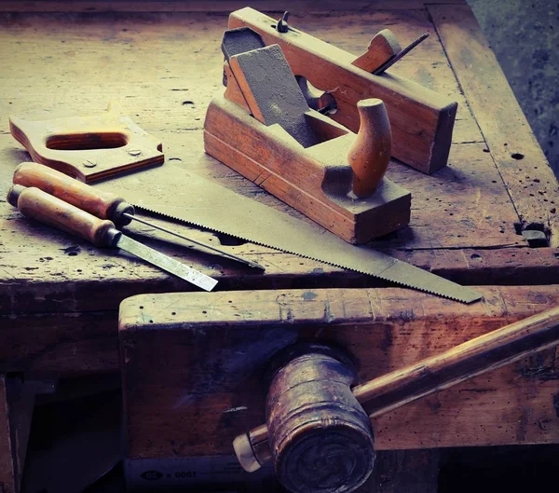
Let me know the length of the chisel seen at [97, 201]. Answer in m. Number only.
0.27

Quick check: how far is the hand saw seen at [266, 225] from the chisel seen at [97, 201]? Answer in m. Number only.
0.17

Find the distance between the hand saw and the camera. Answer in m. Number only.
1.32

